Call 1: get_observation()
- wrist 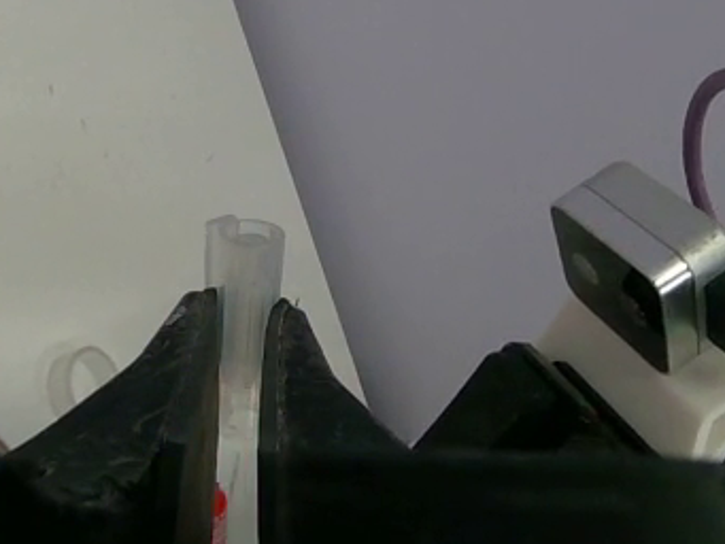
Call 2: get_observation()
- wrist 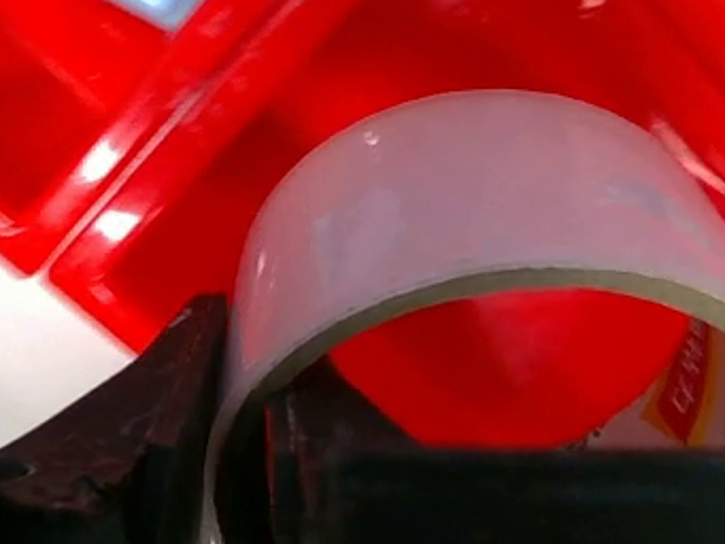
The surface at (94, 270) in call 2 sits 166mm from the camera.
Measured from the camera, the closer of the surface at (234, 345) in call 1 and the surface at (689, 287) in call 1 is the surface at (234, 345) in call 1.
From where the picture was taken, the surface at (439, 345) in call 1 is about 874mm away.
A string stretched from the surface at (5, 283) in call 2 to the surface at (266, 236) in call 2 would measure 167mm.
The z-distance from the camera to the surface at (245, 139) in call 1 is 806mm.
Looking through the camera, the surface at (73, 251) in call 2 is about 164mm away.
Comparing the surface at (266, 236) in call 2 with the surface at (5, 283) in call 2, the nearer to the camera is the surface at (266, 236) in call 2.
